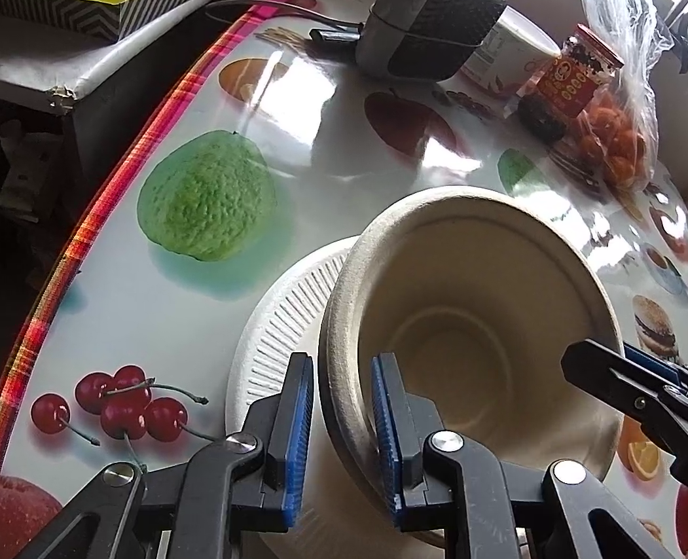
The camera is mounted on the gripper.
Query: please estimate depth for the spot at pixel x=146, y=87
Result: 35.3 centimetres
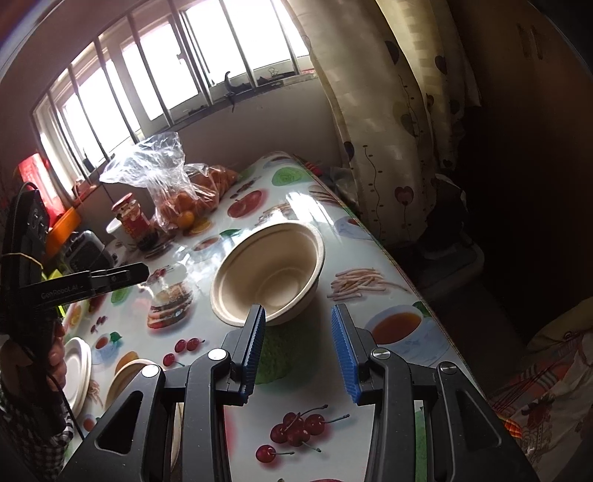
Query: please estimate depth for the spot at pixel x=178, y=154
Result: 48.0 centimetres
